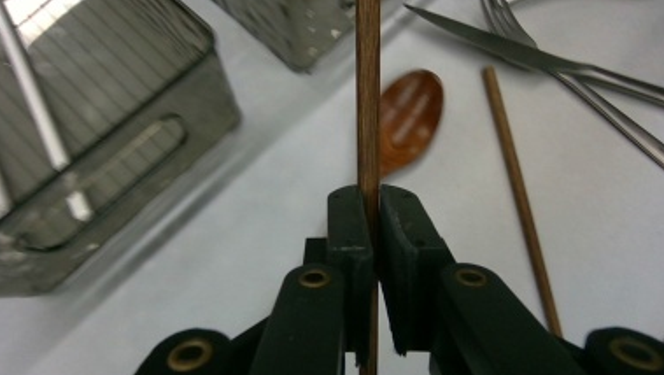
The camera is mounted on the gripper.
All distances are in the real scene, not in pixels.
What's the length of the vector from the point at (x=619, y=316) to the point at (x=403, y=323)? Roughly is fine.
208 mm

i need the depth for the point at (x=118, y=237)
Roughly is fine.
215 mm

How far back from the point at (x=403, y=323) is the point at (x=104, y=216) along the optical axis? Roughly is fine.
115 mm

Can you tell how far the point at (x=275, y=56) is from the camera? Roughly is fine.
247 mm

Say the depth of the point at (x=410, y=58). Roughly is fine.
249 mm

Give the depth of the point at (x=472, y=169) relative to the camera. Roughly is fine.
232 mm

